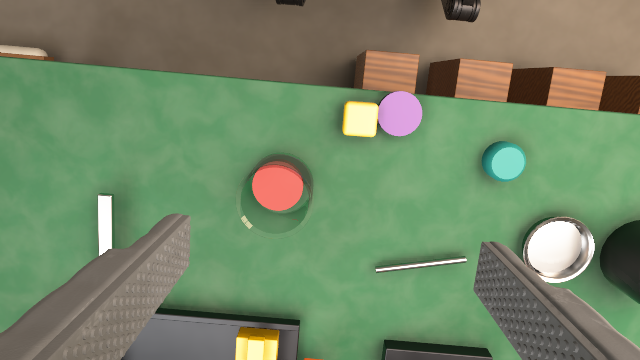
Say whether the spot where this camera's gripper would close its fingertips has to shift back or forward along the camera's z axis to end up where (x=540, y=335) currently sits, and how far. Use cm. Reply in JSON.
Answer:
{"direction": "back", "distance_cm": 6.0}

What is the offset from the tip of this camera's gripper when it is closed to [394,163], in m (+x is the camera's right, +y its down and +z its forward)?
(0.099, -0.056, 0.438)

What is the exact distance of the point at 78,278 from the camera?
5.28 inches

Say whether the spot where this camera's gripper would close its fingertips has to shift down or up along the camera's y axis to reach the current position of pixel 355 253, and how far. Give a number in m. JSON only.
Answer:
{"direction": "down", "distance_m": 0.075}

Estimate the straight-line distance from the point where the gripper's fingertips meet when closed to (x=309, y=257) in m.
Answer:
0.478

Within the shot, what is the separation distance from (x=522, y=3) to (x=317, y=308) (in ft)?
3.482

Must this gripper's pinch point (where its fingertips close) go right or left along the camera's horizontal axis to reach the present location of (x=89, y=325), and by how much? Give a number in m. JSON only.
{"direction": "left", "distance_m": 0.064}

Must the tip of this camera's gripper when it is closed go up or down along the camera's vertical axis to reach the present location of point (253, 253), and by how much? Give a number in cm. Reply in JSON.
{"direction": "down", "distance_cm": 7.6}

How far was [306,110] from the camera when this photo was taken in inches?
24.77

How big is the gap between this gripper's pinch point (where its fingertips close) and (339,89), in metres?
0.446

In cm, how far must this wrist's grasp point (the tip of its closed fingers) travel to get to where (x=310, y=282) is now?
49.5

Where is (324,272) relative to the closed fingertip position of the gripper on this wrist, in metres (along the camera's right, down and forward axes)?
(0.000, 0.105, 0.475)

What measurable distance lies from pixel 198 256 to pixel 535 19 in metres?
1.138

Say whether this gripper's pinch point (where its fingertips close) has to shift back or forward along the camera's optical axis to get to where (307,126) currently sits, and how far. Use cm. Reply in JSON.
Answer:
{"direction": "forward", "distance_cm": 42.8}

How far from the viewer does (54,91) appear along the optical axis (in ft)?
2.057

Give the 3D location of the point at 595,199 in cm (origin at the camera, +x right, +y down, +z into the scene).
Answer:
(39.3, 2.8, 65.2)

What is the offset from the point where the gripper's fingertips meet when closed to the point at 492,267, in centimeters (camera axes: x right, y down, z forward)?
(6.5, 0.3, -1.7)

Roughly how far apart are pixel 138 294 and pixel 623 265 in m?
0.663

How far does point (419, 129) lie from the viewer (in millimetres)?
633

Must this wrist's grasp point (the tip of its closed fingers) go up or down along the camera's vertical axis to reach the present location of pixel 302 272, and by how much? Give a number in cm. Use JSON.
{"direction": "down", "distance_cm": 10.5}
